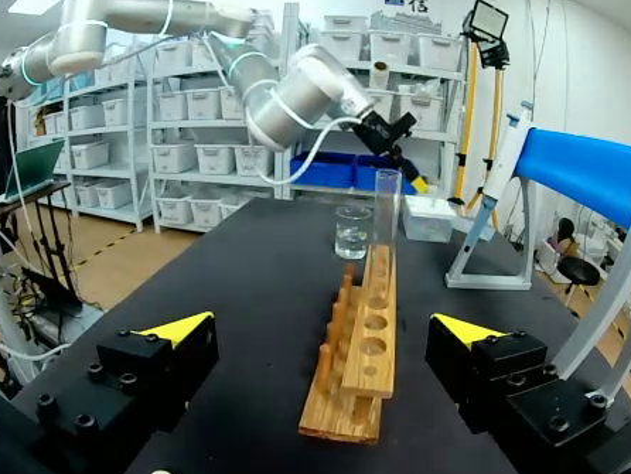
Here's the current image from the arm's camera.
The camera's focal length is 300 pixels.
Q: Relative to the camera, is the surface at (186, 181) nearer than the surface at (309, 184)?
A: No
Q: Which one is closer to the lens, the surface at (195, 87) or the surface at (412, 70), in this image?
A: The surface at (412, 70)
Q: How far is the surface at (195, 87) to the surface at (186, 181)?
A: 3.0 ft
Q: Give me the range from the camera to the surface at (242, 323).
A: 1.2 ft
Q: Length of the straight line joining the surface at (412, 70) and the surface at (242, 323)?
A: 6.0 ft
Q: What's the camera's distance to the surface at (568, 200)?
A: 6.8 ft
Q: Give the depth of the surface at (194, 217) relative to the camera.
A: 7.4 ft
